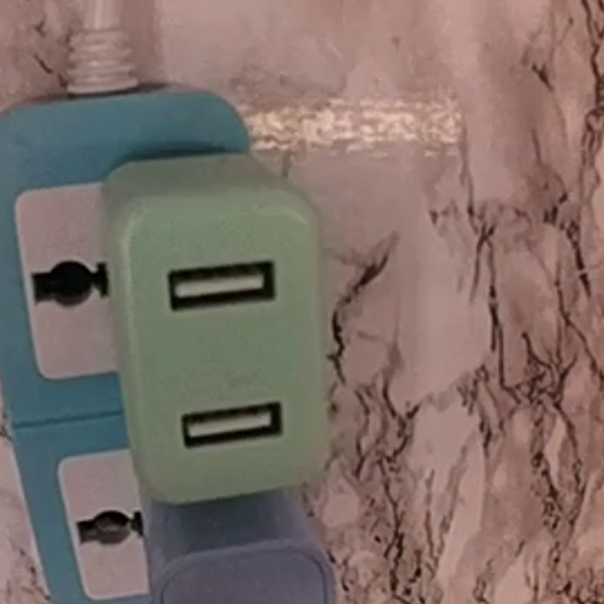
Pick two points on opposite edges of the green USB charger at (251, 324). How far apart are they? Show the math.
Actual size ≈ 2.5 cm
Opposite edges: (117, 335), (325, 319)
Size in pixels = √((325 − 117)² + (335 − 319)²) = 209 px
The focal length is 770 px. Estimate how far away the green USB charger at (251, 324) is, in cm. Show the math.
Depth = focal length × actual size ÷ size in pixels = 770 × 2.5 ÷ 209 = 9.2 cm
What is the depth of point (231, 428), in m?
0.095
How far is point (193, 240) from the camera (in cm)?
8.7
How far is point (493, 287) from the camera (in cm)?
18.7
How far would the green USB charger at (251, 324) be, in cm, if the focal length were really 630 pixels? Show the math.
Depth = focal length × actual size ÷ size in pixels = 630 × 2.5 ÷ 209 = 7.5 cm
